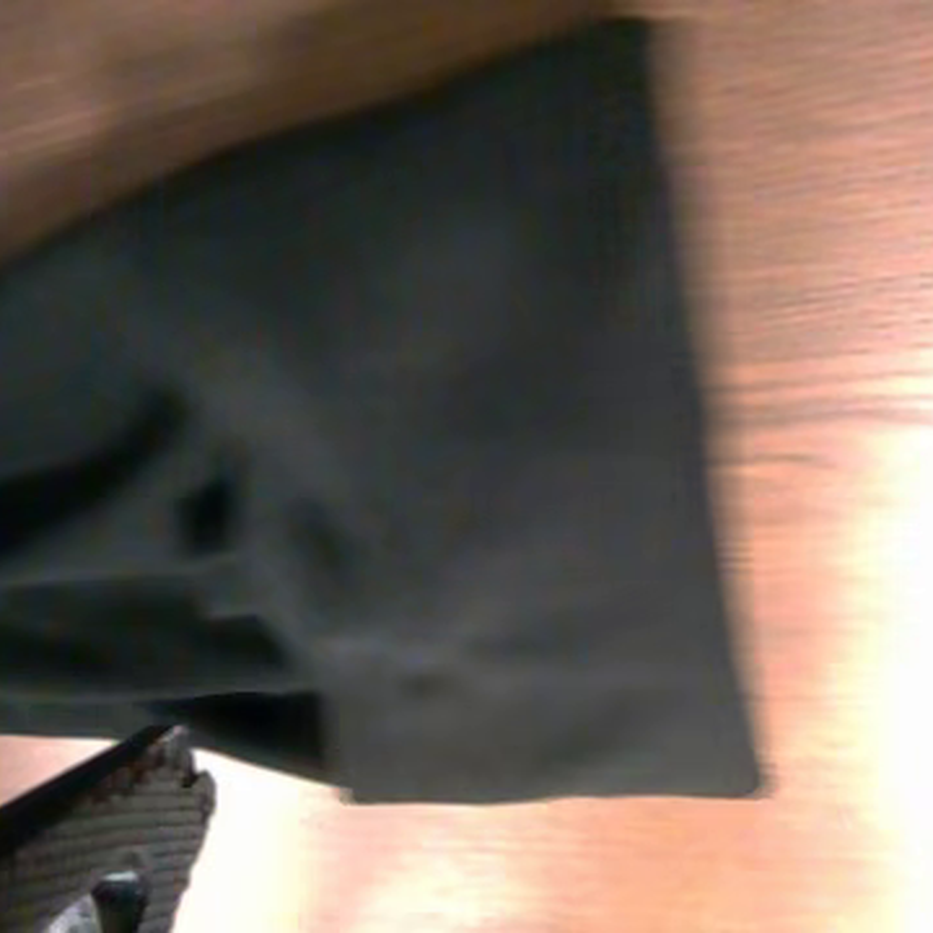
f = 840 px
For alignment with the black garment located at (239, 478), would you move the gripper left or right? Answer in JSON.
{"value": "left"}
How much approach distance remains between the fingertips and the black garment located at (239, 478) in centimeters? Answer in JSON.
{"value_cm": 12.0}
